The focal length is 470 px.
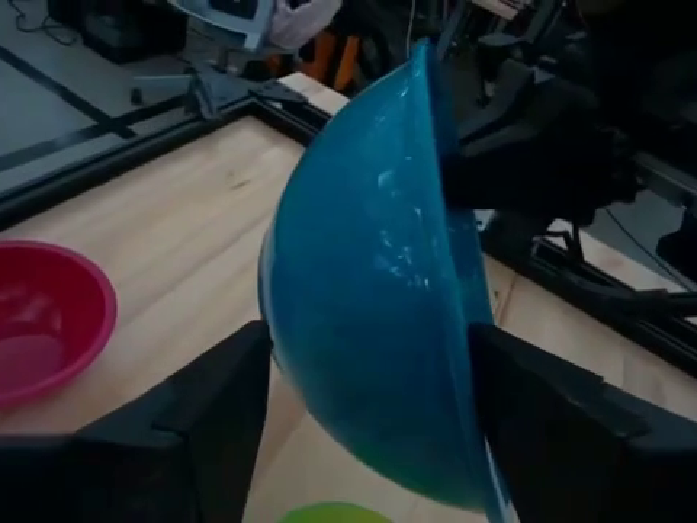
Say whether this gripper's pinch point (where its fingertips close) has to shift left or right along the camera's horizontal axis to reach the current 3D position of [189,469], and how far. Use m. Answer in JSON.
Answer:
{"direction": "left", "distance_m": 0.028}

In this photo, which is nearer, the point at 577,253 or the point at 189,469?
the point at 189,469

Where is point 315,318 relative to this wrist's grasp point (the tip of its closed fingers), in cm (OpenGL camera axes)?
(-1.5, 0.7, -0.1)

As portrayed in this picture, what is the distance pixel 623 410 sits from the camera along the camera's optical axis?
0.066 m

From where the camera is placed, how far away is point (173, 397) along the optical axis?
70mm

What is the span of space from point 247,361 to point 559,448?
0.174 feet

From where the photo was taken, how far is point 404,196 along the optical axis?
0.099 meters

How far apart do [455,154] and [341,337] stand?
12.0 cm

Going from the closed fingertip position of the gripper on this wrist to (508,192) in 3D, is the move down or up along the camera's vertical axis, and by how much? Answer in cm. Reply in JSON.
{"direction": "up", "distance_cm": 5.0}

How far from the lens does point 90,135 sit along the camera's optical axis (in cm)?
174.2

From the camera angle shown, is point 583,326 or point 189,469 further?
point 583,326

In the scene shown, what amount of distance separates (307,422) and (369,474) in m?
0.055

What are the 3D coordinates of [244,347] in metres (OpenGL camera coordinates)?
(-0.020, -0.017, -0.090)

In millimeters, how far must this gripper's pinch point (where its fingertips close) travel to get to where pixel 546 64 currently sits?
179

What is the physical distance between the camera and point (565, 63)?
0.210 m

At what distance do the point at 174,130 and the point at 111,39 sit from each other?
199.2 cm

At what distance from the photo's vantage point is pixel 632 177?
7.42 inches

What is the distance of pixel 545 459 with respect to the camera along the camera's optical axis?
7.7cm

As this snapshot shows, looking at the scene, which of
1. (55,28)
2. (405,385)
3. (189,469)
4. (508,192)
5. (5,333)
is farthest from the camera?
(55,28)

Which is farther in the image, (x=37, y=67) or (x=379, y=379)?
(x=37, y=67)

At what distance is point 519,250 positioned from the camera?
53.6 centimetres

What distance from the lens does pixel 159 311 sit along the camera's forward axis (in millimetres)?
352

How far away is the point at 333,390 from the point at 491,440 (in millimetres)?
37

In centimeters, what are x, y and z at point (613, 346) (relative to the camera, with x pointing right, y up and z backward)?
(28.1, -9.0, -50.2)

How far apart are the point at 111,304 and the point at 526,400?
282 mm

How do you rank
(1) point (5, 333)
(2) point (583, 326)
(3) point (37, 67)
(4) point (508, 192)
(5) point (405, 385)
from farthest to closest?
1. (3) point (37, 67)
2. (2) point (583, 326)
3. (1) point (5, 333)
4. (4) point (508, 192)
5. (5) point (405, 385)

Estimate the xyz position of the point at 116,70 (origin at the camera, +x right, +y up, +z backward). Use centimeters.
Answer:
(-105.6, 87.0, -210.8)
